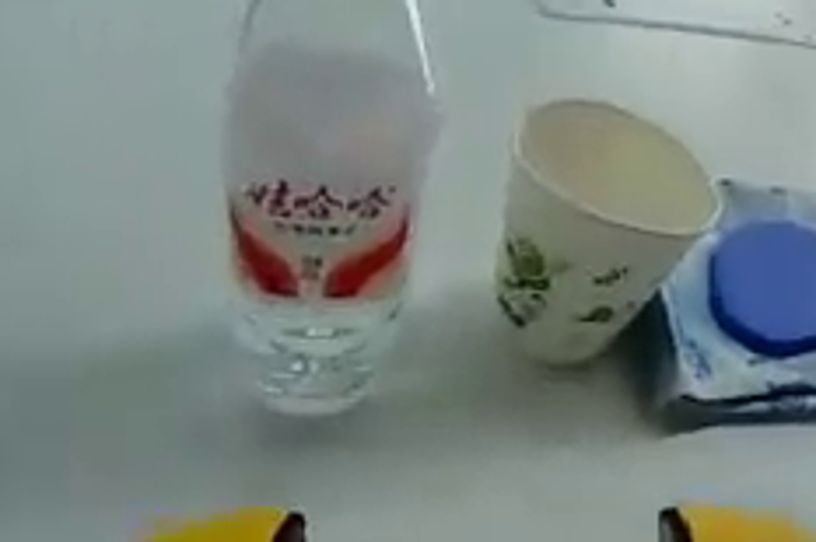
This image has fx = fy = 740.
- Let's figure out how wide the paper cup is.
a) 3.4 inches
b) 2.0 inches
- a)
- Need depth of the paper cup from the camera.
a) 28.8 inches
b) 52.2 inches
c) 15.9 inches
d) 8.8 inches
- d)
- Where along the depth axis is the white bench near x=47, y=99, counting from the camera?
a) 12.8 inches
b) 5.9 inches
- a)
